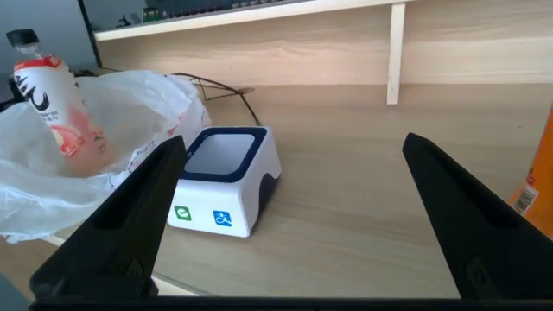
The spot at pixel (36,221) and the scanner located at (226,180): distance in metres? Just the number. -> 0.240
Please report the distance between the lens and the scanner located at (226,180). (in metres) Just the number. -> 0.265
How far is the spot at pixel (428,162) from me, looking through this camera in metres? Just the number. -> 0.105
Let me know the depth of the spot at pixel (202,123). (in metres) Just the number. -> 0.441
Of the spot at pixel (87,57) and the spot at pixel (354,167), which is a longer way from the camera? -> spot at pixel (87,57)
